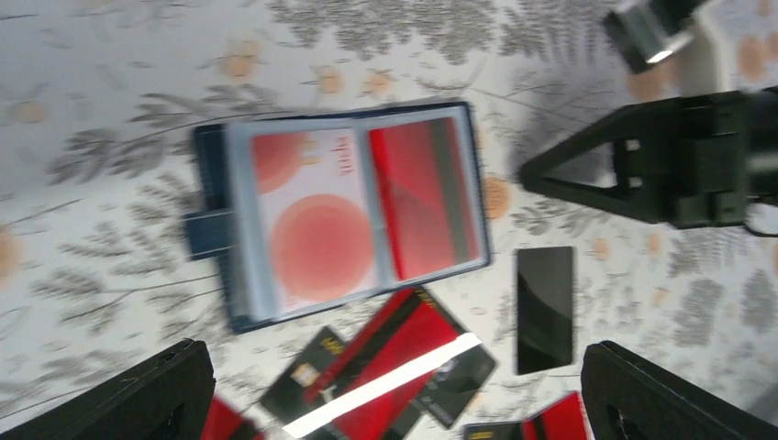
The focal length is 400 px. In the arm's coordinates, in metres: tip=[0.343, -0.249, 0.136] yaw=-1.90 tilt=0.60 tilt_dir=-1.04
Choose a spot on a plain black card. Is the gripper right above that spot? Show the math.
Plain black card: pixel (544, 263)
Going straight down, the gripper lands at: (308, 290)
Gap right in the image ≈ 0.165 m
Gap up in the image ≈ 0.003 m
Image right, in the arm's axes = (cos(yaw), sin(yaw)) = (cos(-1.90), sin(-1.90)) = (-0.323, -0.946)
Image up, in the arm's axes = (-sin(yaw), cos(yaw)) = (0.946, -0.323)
Move = gap right × image right + gap up × image up = 0.165 × (-0.323, -0.946) + 0.003 × (0.946, -0.323) = (-0.050, -0.157) m
New position = tip + move = (0.343, -0.249) + (-0.050, -0.157) = (0.293, -0.406) m
Distance to move = √((-0.050)² + (-0.157)²) = 0.165 m
Lined up (within 0.02 m)? 0.165 ≥ 0.02, so no
